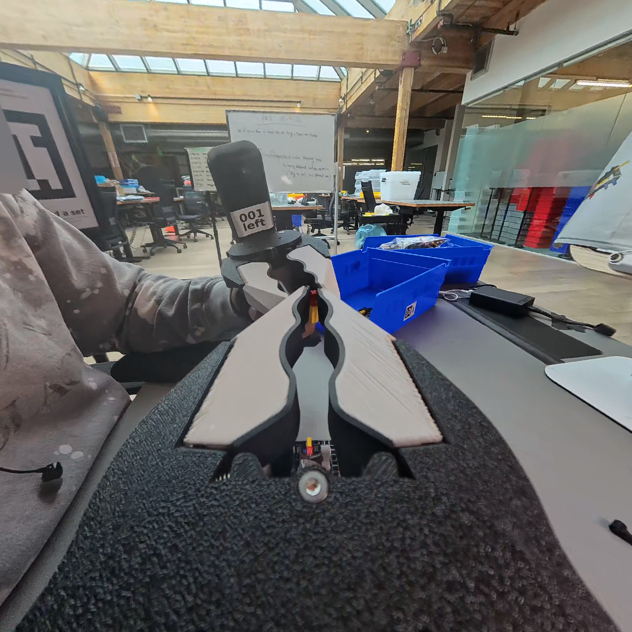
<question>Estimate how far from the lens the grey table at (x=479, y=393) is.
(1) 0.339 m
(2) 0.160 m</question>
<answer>(1)</answer>
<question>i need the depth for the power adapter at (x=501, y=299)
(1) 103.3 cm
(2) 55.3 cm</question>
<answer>(2)</answer>
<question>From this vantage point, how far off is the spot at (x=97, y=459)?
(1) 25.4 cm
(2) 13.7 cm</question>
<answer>(1)</answer>
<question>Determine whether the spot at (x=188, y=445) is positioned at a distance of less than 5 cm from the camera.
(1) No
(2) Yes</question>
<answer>(1)</answer>
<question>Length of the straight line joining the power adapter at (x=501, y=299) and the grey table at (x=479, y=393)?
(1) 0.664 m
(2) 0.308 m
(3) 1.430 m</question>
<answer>(2)</answer>
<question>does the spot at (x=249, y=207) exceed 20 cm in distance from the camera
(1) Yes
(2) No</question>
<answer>(1)</answer>
